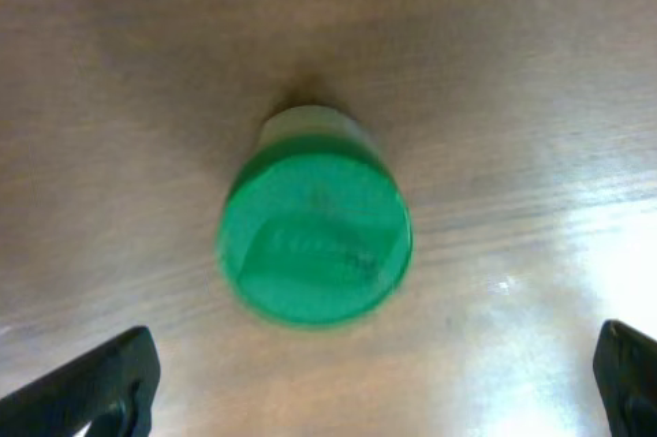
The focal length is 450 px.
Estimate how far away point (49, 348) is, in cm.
23.2
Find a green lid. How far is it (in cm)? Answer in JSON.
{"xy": [316, 226], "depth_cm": 13.8}
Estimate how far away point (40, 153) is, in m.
0.196
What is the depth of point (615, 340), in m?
0.088
